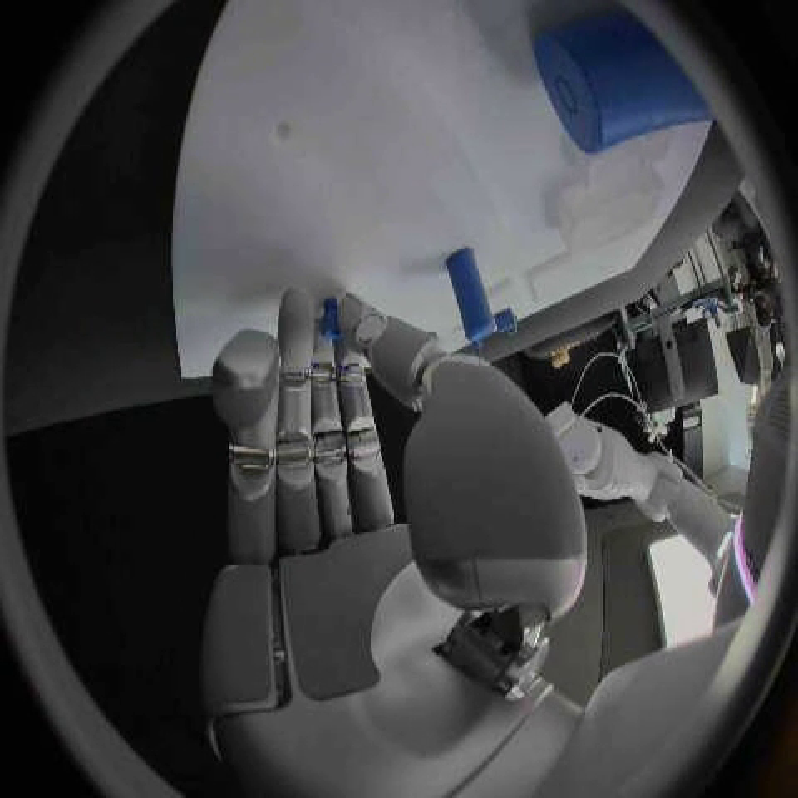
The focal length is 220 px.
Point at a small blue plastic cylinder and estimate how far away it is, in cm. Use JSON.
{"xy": [469, 291], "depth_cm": 10.6}
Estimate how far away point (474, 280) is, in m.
0.107
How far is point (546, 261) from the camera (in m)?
0.154
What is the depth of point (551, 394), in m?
2.463
